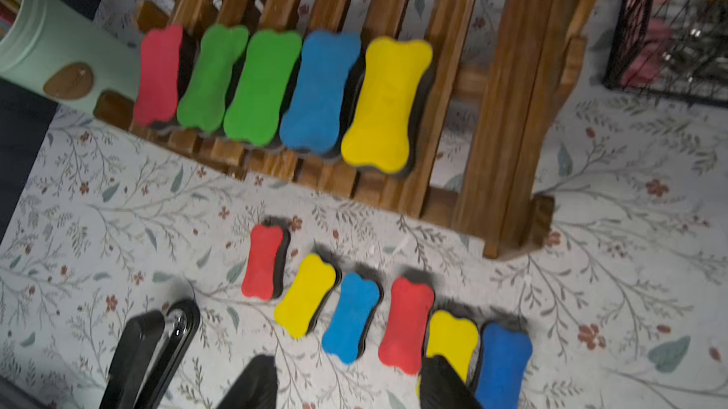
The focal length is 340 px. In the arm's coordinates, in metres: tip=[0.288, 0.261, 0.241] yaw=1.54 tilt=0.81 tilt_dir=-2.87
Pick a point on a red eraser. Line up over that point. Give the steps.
Red eraser: at (411, 304)
Where the gripper would land: (426, 319)
Error right in the image ≈ -0.012 m
Error up in the image ≈ 0.011 m
Image right, in the arm's axes = (cos(yaw), sin(yaw)) = (cos(1.54), sin(1.54)) = (0.031, 1.000)
Image up, in the arm's axes = (-sin(yaw), cos(yaw)) = (-1.000, 0.031)
Move = error right * image right + error up * image up = -0.012 * (0.031, 1.000) + 0.011 * (-1.000, 0.031) = (-0.011, -0.012) m
Target = tip + move = (0.288, 0.261) + (-0.011, -0.012) = (0.277, 0.249) m
Length of the move = sqrt((-0.011)^2 + (-0.012)^2) = 0.016 m
Lined up already (within 0.02 m)? 0.016 < 0.02, so yes
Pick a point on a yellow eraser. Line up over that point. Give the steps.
Yellow eraser: at (294, 314)
Where the gripper would land: (426, 319)
Error right in the image ≈ -0.124 m
Error up in the image ≈ 0.000 m
Image right, in the arm's axes = (cos(yaw), sin(yaw)) = (cos(1.54), sin(1.54)) = (0.031, 1.000)
Image up, in the arm's axes = (-sin(yaw), cos(yaw)) = (-1.000, 0.031)
Move = error right * image right + error up * image up = -0.124 * (0.031, 1.000) + 0.000 * (-1.000, 0.031) = (-0.004, -0.124) m
Target = tip + move = (0.288, 0.261) + (-0.004, -0.124) = (0.284, 0.137) m
Length of the move = sqrt((-0.004)^2 + (-0.124)^2) = 0.124 m
Lined up already (within 0.02 m)? 0.124 >= 0.02, so no
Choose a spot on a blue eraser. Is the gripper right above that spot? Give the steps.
Blue eraser: at (344, 339)
Where the gripper would land: (426, 319)
Error right in the image ≈ -0.073 m
Error up in the image ≈ -0.018 m
Image right, in the arm's axes = (cos(yaw), sin(yaw)) = (cos(1.54), sin(1.54)) = (0.031, 1.000)
Image up, in the arm's axes = (-sin(yaw), cos(yaw)) = (-1.000, 0.031)
Move = error right * image right + error up * image up = -0.073 * (0.031, 1.000) + (-0.018) * (-1.000, 0.031) = (0.016, -0.074) m
Target = tip + move = (0.288, 0.261) + (0.016, -0.074) = (0.304, 0.187) m
Length of the move = sqrt(0.016^2 + (-0.074)^2) = 0.076 m
Lined up (within 0.02 m)? 0.076 >= 0.02, so no
